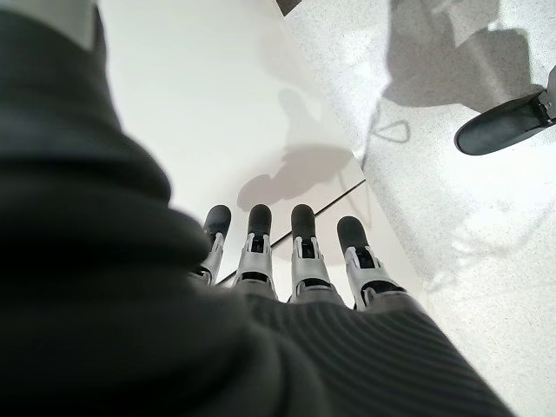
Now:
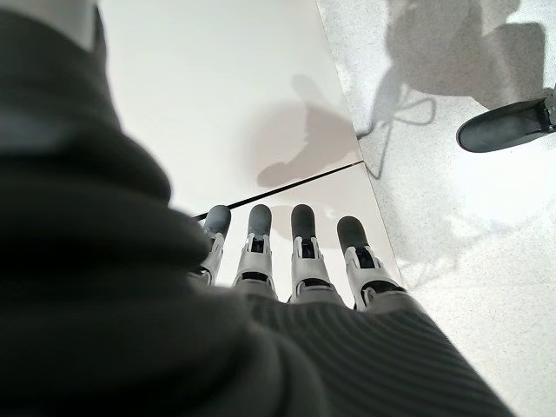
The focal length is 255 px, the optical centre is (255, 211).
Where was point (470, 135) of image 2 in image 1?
[468, 138]
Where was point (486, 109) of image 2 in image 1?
[478, 112]
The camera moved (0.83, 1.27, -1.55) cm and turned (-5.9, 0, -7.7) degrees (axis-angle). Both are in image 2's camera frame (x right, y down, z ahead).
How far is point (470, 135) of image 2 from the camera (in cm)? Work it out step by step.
Match in image 1: (468, 138)
Lens distortion: small
Corrected for the turn = (468, 138) rotated by (5.9, 0, 7.7) degrees = (484, 139)
Parallax in x = 484 - 470 = 14 px
Pixels from centre = 484 - 255 = 229 px
Depth = (focal length * move right - pixels from centre * move ahead) / parallax = (255 * 0.83 - 229 * (-1.55)) / 14 = (211.65 - (-354.95)) / 14 = 566.6 / 14 = 40.5 cm
